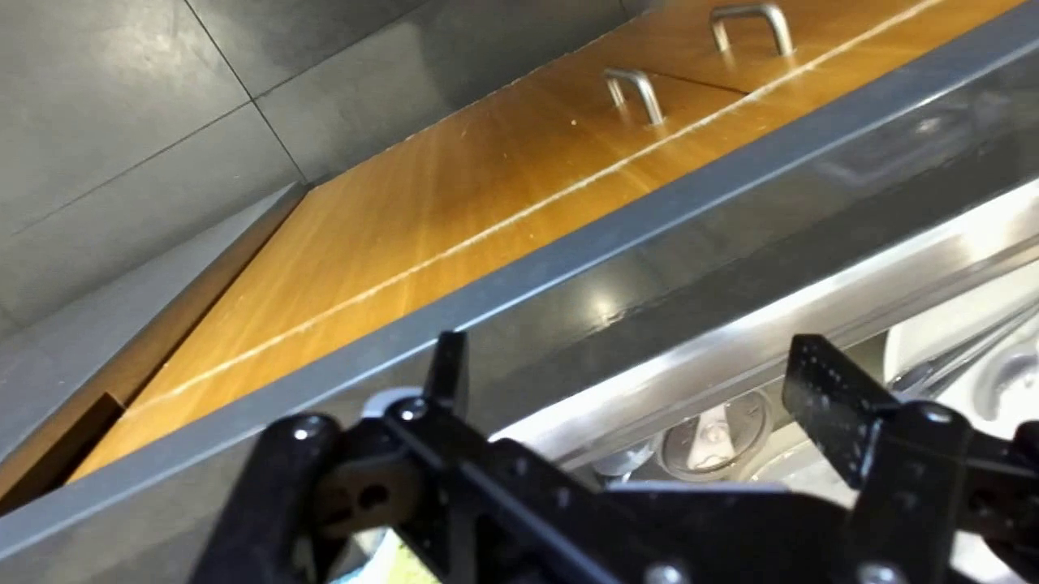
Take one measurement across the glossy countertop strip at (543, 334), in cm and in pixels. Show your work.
True size ~ 5.6 cm
Edges: (509, 265), (573, 393)
Size in the image = sqrt((573 - 509)**2 + (393 - 265)**2) = 143 px
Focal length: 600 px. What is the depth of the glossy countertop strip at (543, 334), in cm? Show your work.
Distance from the camera = focal length * true size / size in the image = 600 * 5.6 / 143 = 23.5 cm
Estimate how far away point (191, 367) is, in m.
0.44
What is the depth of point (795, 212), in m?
0.21
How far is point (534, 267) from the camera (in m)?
0.23
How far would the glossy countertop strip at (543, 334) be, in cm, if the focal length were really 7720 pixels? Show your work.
Distance from the camera = focal length * true size / size in the image = 7720 * 5.6 / 143 = 302.3 cm
